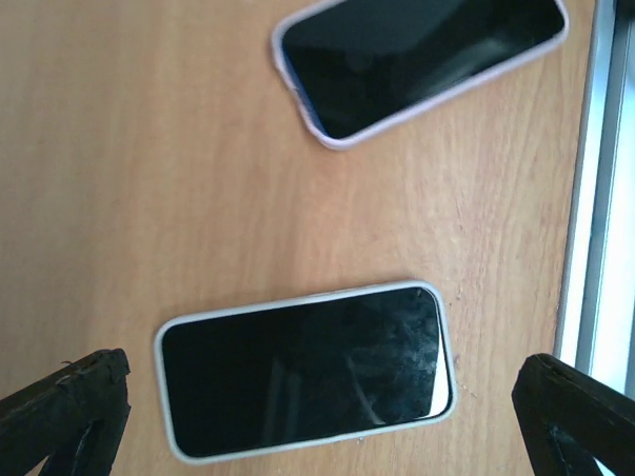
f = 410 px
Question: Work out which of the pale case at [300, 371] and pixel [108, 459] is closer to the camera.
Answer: pixel [108, 459]

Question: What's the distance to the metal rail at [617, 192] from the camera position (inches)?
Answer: about 9.0 in

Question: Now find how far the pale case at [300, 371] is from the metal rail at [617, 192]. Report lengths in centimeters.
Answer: about 20.2 cm

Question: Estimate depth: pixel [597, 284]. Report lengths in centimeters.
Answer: about 22.9 cm

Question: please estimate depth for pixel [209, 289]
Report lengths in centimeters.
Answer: about 22.2 cm

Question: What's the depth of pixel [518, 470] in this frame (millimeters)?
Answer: about 229 mm

